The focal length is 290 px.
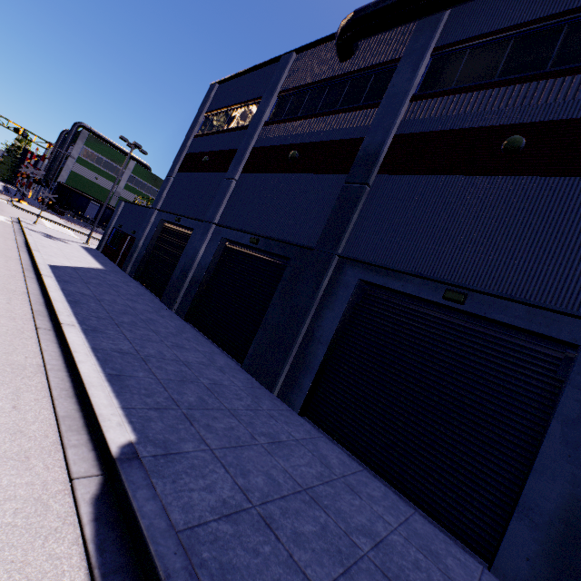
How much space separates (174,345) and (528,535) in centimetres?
950

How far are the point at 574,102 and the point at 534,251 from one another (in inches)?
149

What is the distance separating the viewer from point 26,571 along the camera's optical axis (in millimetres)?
2570

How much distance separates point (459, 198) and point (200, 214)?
1306 centimetres

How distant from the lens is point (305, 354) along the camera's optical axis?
9.14 metres

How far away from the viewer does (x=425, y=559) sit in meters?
4.68

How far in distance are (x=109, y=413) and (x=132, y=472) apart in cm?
134

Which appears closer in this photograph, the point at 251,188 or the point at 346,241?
the point at 346,241

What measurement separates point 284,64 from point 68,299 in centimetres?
1520

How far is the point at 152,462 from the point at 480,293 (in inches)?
285

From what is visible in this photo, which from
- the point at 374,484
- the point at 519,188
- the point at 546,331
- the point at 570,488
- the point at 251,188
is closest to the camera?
the point at 570,488

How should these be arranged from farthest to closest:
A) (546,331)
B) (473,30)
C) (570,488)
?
(473,30) → (546,331) → (570,488)

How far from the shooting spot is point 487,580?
4.87 m

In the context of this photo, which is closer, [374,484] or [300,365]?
[374,484]

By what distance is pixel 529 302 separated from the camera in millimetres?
5895

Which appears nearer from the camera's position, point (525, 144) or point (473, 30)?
point (525, 144)

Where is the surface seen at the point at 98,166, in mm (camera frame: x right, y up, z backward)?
(-34369, 22181, -52000)

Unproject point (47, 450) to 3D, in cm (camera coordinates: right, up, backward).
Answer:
(-323, -213, -386)

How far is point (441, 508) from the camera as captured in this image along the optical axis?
6207mm

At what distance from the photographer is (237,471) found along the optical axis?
187 inches

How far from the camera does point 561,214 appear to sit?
6.24m

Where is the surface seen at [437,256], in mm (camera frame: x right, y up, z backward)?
(3827, 889, -7582)

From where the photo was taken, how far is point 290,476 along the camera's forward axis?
5.28m
